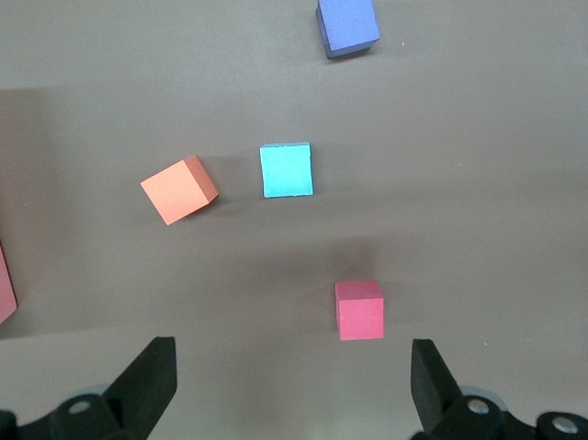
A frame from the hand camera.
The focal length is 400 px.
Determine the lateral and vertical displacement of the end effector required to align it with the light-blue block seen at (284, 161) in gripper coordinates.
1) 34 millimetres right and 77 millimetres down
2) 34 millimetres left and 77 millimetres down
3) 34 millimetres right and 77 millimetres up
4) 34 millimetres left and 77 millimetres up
4
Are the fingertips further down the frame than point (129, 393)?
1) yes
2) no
2
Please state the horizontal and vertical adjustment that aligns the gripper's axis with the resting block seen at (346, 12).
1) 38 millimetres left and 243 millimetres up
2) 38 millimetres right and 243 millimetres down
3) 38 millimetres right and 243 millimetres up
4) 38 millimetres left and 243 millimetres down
3
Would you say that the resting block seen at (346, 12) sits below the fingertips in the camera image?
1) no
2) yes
1
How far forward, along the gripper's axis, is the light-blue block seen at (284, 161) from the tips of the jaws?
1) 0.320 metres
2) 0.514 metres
1
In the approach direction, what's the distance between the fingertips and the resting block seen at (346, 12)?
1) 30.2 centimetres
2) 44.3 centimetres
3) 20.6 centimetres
1
